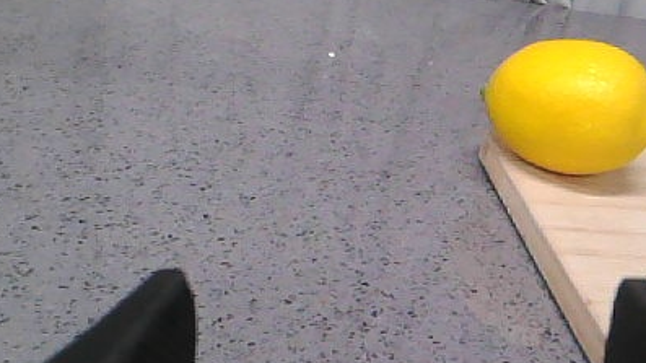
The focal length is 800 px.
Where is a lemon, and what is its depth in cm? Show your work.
Position in the image: (575, 104)
Edge pixels: (552, 40), (596, 171)
Apparent size = √((596 − 552)² + (171 − 40)²) = 138 px
Real size ≈ 6.7 cm
Distance from the camera = focal length × real size / apparent size = 800 × 6.7 / 138 = 38.8 cm
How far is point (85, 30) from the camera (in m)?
0.52
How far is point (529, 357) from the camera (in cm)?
30.3
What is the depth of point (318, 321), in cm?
29.9
